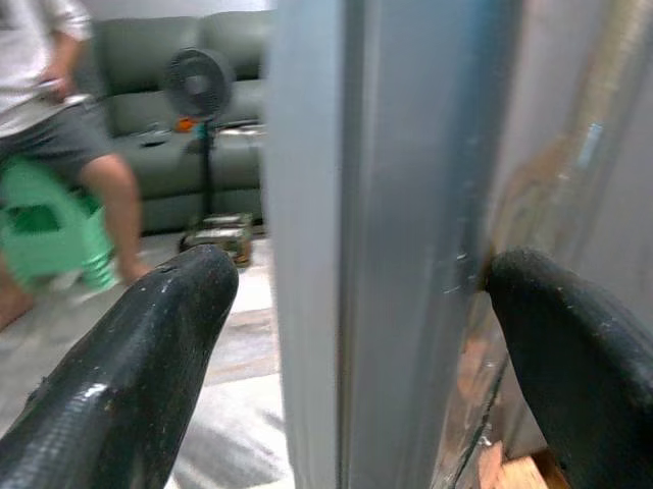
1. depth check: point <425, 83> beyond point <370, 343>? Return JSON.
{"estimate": false}
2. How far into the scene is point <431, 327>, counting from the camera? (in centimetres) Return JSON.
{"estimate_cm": 10.0}
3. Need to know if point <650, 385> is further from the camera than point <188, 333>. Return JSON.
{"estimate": false}
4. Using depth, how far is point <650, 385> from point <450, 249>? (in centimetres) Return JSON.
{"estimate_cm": 4.4}
